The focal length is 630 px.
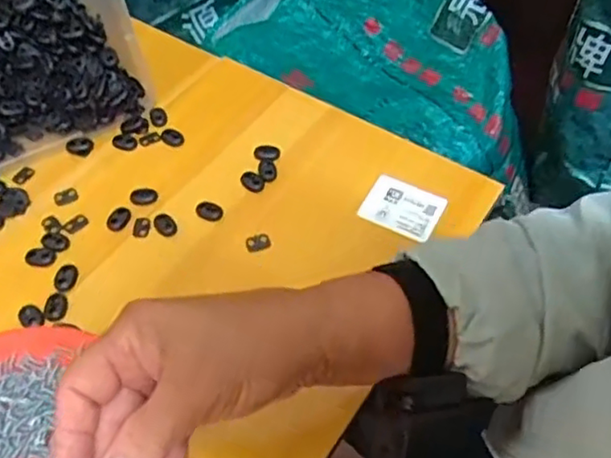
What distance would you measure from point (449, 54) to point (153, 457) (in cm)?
82.9

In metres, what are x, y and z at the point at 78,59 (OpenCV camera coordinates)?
(-0.198, -0.148, 0.547)

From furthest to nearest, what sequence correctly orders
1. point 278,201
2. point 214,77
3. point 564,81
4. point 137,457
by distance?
point 564,81 > point 214,77 > point 278,201 > point 137,457

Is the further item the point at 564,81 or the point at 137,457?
the point at 564,81

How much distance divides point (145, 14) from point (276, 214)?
0.528 m

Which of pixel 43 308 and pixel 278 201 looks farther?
pixel 278 201

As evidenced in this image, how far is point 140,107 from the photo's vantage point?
556mm

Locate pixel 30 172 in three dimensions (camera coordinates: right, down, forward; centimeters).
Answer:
(-22.9, -4.7, 52.3)

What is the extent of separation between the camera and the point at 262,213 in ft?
1.630

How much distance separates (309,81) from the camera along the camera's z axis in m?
0.923

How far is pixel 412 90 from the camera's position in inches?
36.31

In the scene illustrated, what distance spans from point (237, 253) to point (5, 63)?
0.272 meters

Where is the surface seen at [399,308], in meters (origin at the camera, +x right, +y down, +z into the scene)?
(0.046, 0.039, 0.307)

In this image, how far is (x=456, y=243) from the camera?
1.118ft

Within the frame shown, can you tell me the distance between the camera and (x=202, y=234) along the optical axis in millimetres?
484

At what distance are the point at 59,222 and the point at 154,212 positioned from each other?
0.075 m

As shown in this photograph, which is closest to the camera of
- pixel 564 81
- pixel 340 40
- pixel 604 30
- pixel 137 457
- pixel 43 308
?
pixel 137 457

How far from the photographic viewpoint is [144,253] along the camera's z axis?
0.475m

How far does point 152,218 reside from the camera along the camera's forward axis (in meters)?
0.493

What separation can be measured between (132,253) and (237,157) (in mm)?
120

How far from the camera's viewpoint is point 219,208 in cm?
49.6

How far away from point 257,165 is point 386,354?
0.842 feet

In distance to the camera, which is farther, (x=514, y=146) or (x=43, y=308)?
(x=514, y=146)
